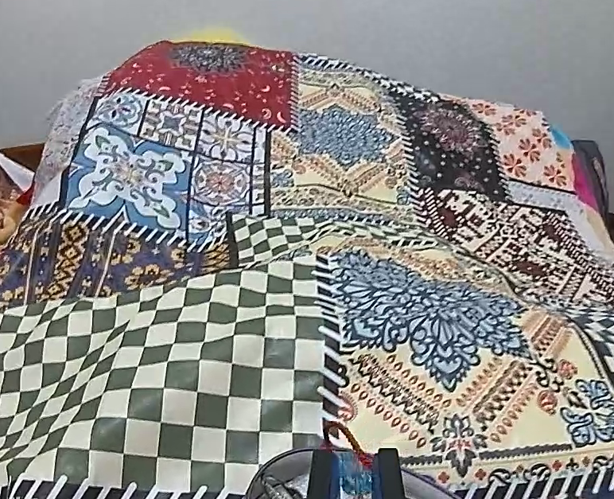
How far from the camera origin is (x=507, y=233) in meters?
0.54

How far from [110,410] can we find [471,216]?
0.47 m

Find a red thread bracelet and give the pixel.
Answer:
[356,492]

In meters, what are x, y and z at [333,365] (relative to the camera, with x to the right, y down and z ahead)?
(0.012, 0.054, 0.224)

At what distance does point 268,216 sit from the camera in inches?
19.31

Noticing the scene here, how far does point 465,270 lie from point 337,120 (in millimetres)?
332

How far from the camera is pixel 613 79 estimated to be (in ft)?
4.53

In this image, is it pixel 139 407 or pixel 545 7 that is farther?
pixel 545 7

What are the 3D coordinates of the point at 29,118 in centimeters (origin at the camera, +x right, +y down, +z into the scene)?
(-85.2, -43.5, 129.6)

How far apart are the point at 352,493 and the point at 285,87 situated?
22.46 inches

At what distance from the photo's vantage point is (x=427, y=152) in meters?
0.60

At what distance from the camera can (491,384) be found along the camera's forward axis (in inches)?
8.87

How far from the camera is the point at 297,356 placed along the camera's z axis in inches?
8.77

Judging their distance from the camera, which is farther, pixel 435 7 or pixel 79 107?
pixel 435 7

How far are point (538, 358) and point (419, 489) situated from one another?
120 mm

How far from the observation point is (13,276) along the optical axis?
35.4 centimetres

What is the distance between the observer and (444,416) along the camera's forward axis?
210mm

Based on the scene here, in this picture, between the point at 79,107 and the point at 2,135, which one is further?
the point at 2,135
